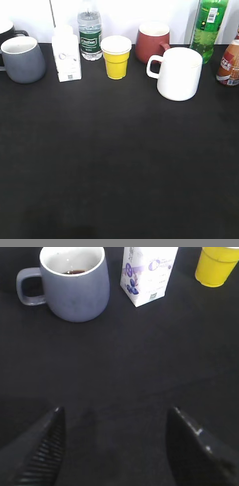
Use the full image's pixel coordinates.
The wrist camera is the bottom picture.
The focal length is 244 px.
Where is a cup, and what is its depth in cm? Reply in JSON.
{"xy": [75, 294], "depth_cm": 29.4}
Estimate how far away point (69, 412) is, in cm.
27.4
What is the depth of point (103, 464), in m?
0.248
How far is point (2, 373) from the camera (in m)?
0.299
